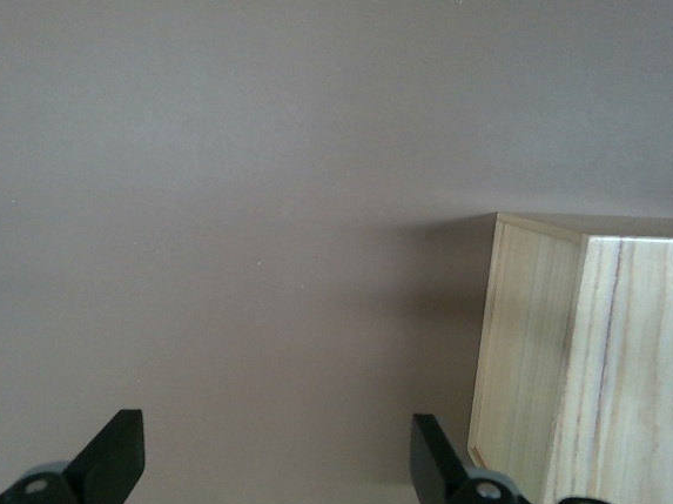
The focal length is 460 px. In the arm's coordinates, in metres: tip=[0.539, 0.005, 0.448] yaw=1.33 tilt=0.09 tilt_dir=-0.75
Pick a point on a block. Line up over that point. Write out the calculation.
Block: pixel (576, 403)
Going straight down, the gripper lands at: (313, 257)
Offset right in the image ~ 0.244 m
Offset up in the image ~ -0.108 m
Image right, in the arm's axes = (cos(yaw), sin(yaw)) = (cos(1.33), sin(1.33)) = (0.238, 0.971)
Image up, in the arm's axes = (-sin(yaw), cos(yaw)) = (-0.971, 0.238)
Move = offset right * image right + offset up * image up = 0.244 * (0.238, 0.971) + (-0.108) * (-0.971, 0.238) = (0.163, 0.211) m
Goal = tip + move = (0.539, 0.005) + (0.163, 0.211) = (0.702, 0.216) m
Length of the move = sqrt(0.163**2 + 0.211**2) = 0.267 m
Lined up to begin with (within 0.02 m)? 0.267 >= 0.02, so no
